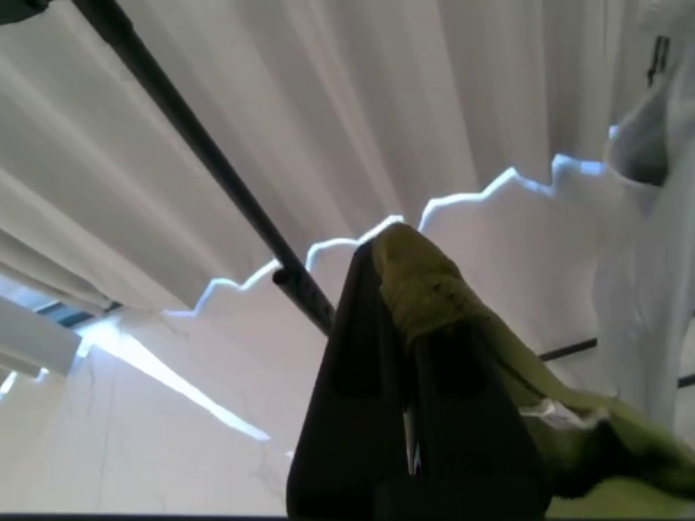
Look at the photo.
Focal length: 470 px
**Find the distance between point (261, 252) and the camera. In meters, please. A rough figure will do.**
roughly 1.5 m

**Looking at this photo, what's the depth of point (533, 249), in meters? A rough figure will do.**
roughly 1.3 m

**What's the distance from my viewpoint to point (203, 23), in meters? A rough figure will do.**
roughly 1.0 m

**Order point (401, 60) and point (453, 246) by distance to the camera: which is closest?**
point (401, 60)

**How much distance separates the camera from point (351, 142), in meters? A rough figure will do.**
roughly 1.3 m

